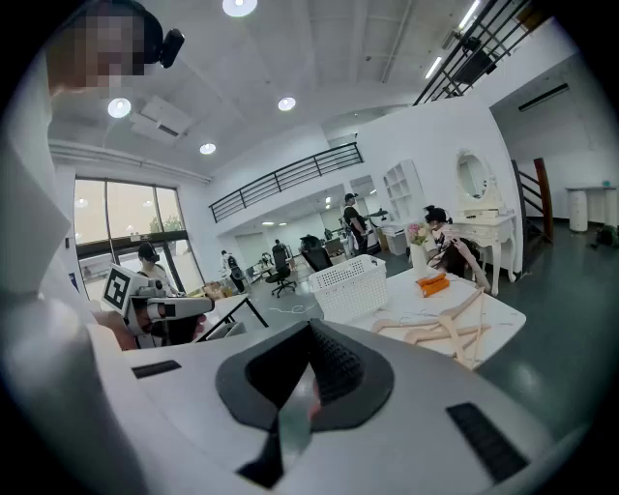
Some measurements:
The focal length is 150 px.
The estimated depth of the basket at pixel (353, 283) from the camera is 59 cm.
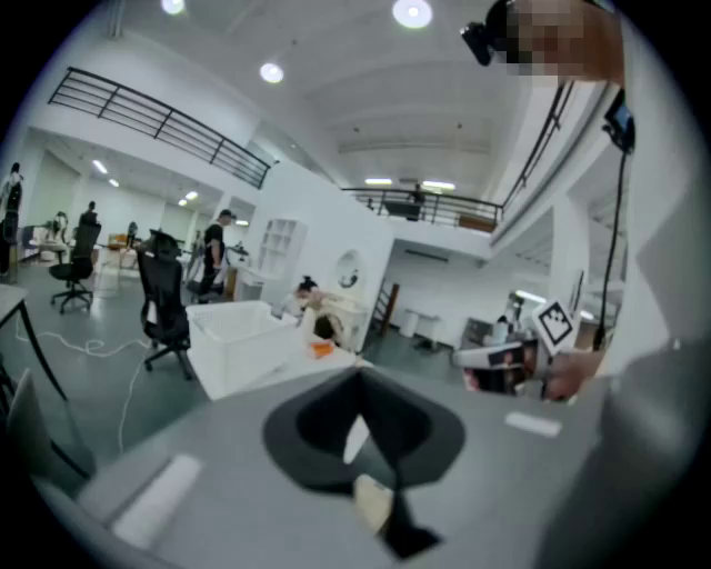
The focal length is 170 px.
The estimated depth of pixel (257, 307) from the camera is 72 cm.
